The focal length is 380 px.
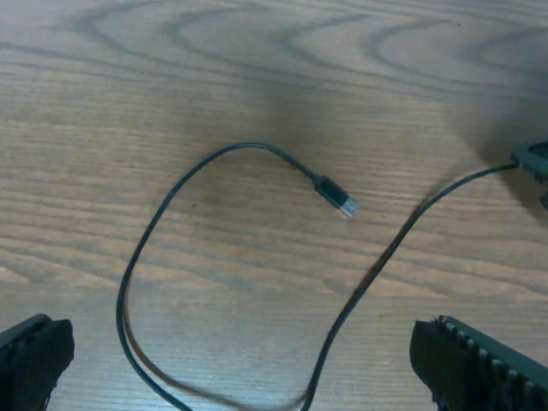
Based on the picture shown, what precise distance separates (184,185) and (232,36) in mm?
163

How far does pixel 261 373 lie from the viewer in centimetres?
29.2

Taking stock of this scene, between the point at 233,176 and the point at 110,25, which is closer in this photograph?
the point at 233,176

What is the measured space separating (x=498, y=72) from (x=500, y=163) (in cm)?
10.3

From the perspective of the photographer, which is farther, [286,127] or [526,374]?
[286,127]

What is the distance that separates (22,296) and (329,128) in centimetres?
30.0

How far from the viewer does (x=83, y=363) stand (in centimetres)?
27.6

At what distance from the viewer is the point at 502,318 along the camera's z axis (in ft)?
1.084

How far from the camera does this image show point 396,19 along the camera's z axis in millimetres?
404

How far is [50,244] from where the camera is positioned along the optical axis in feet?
0.969

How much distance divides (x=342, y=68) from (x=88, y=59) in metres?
0.248

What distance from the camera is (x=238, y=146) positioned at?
339 millimetres

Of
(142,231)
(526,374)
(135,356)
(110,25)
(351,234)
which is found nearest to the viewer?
(526,374)

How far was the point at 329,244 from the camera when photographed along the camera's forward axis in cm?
32.8

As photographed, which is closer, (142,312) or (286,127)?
(142,312)

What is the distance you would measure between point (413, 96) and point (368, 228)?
0.476ft

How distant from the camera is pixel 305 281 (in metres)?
0.316

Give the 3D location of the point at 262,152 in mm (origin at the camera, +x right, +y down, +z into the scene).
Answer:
(-11, -48, 342)

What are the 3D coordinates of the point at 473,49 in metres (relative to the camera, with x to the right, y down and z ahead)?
(0.207, -0.163, 0.406)

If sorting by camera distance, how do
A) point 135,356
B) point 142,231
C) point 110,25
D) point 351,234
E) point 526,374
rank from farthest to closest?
point 110,25 → point 351,234 → point 142,231 → point 135,356 → point 526,374

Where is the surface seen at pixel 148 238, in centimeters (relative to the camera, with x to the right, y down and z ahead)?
(-10.6, 2.8, 30.8)

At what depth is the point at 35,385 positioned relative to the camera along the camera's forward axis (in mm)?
76

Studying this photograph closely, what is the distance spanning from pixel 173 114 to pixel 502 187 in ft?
1.029
